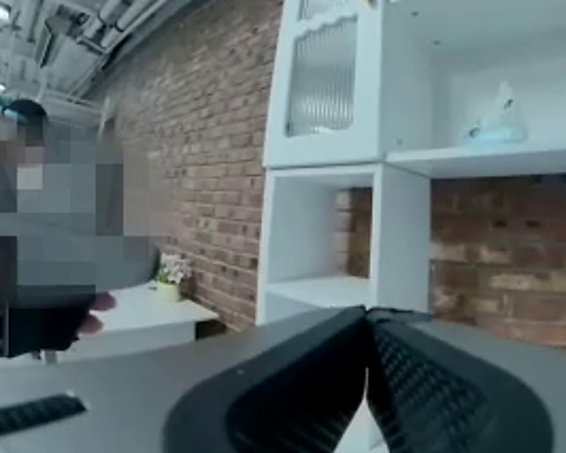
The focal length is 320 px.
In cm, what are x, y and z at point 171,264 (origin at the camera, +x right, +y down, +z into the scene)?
(-49.5, 17.6, 148.0)

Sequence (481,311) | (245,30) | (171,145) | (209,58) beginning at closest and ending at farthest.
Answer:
(481,311) → (245,30) → (209,58) → (171,145)

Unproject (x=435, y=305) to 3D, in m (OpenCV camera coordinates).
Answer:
(0.361, 0.207, 0.739)

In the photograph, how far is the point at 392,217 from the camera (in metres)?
0.54

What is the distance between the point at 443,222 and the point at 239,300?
0.85 m

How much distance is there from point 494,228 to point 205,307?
3.991ft

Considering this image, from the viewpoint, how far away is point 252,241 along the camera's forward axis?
124.2 cm

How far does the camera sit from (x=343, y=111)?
558 mm

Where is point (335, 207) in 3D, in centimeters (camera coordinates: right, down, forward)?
(13.7, -4.9, 85.4)

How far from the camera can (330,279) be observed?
2.628ft

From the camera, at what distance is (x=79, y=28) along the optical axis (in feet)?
8.97

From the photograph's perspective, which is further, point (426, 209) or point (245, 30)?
point (245, 30)

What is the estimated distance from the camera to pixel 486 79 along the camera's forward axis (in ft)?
1.84

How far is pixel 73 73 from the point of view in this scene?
3.49 metres

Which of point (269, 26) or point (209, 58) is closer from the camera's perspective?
point (269, 26)

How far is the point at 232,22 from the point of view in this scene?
147.5 cm

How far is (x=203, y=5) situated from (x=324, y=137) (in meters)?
1.80

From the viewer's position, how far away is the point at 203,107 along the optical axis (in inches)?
62.18

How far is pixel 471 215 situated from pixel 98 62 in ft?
12.50

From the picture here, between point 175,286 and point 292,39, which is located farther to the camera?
point 175,286

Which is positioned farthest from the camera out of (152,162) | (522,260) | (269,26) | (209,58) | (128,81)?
(128,81)

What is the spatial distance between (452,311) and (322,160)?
0.48 metres

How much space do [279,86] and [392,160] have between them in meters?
0.34
